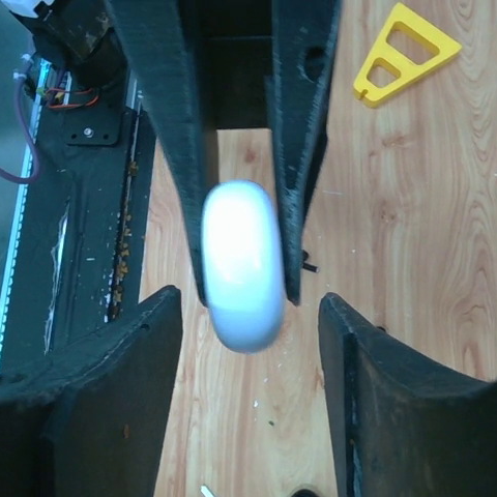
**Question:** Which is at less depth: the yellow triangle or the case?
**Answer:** the case

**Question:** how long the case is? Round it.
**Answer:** 2 inches

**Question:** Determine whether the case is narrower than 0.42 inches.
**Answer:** no

